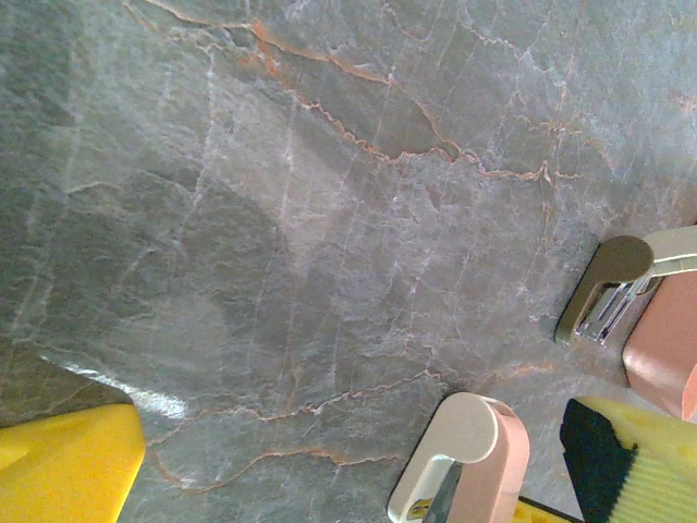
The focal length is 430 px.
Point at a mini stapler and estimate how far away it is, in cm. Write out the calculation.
Pixel: (627, 266)
Edges: (555, 331), (686, 226)
Span in pixels = sqrt((686 - 555)^2 + (331 - 226)^2) = 168 px
Actual span: about 8.0 cm
Depth = focal length * actual span / span in pixels = 430 * 8.0 / 168 = 20.5 cm
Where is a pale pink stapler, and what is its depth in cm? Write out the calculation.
Pixel: (463, 474)
Edges: (414, 453), (521, 481)
Span in pixels = sqrt((521 - 414)^2 + (481 - 453)^2) = 111 px
Actual span: about 4.2 cm
Depth = focal length * actual span / span in pixels = 430 * 4.2 / 111 = 16.3 cm
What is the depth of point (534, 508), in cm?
19.7
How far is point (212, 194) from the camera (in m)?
0.086
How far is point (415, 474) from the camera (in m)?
0.172
